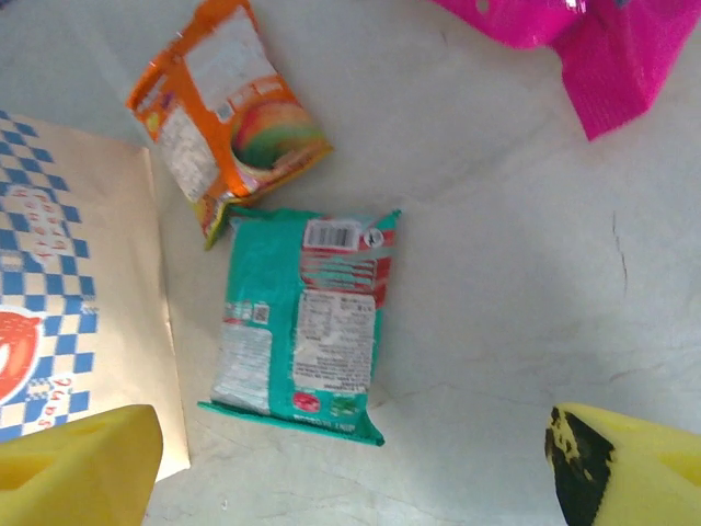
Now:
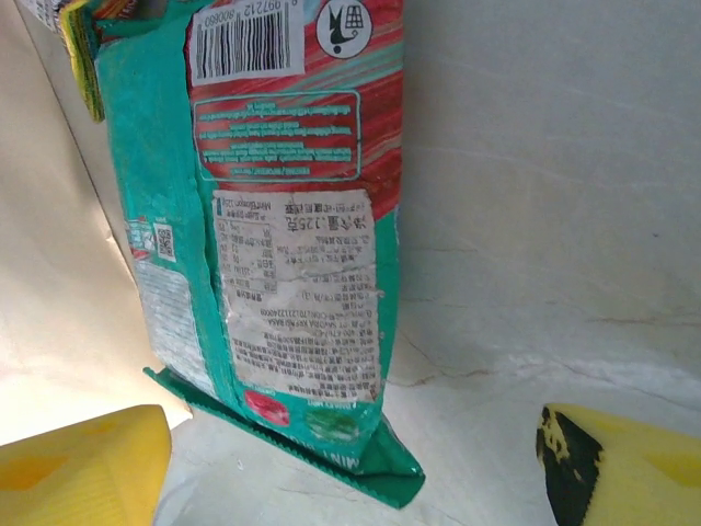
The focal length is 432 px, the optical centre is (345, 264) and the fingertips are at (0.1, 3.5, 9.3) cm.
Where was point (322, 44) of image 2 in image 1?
[365, 242]
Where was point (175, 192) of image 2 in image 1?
[279, 289]
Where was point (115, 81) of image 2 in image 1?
[252, 237]
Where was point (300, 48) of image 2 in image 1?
[357, 242]
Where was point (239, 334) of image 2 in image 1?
[301, 359]
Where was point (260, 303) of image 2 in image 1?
[319, 341]
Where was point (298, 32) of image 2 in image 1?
[357, 236]
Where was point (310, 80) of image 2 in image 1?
[359, 253]
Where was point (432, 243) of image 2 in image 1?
[392, 328]
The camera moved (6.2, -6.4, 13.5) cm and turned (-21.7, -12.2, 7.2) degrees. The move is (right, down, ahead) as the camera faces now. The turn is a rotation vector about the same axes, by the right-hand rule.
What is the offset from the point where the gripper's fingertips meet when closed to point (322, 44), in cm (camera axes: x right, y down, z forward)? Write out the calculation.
Match in image 1: (365, 242)
Lens distortion: small
With the camera's turn undone = (365, 242) rotated by (21.7, 12.2, -7.2) degrees = (453, 53)
Shift in x = 453 − 322 = 131 px
Pixels from centre = 453 − 345 = 108 px
Depth = (focal length × move right − pixels from centre × move ahead) / shift = (432 × 6.2 − 108 × 13.5) / 131 = (2678.4 − 1458) / 131 = 1220.4 / 131 = 9.3 cm
Right of the camera = (x − centre x) × depth / focal length = (322 − 345) × 9.3 / 432 = -0.5 cm
Down from the camera = (y − centre y) × depth / focal length = (44 − 264) × 9.3 / 432 = -4.7 cm
From the fingertips = (right, down, depth) − fingertips = (-0.5, -4.7, 9.3) − (0.1, 3.5, 9.3) = (-0.6, -8.2, 0.0) cm
Between the fingers? no
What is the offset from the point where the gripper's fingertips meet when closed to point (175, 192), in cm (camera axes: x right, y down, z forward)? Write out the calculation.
Match in image 1: (279, 289)
Lens distortion: small
With the camera's turn undone = (279, 289) rotated by (21.7, 12.2, -7.2) degrees = (365, 123)
Shift in x = 365 − 175 = 190 px
Pixels from centre = 365 − 345 = 20 px
Depth = (focal length × move right − pixels from centre × move ahead) / shift = (432 × 6.2 − 20 × 13.5) / 190 = (2678.4 − 270) / 190 = 2408.4 / 190 = 12.7 cm
Right of the camera = (x − centre x) × depth / focal length = (175 − 345) × 12.7 / 432 = -5.0 cm
Down from the camera = (y − centre y) × depth / focal length = (192 − 264) × 12.7 / 432 = -2.1 cm
From the fingertips = (right, down, depth) − fingertips = (-5.0, -2.1, 12.7) − (0.1, 3.5, 9.3) = (-5.1, -5.6, 3.4) cm
Between the fingers? no
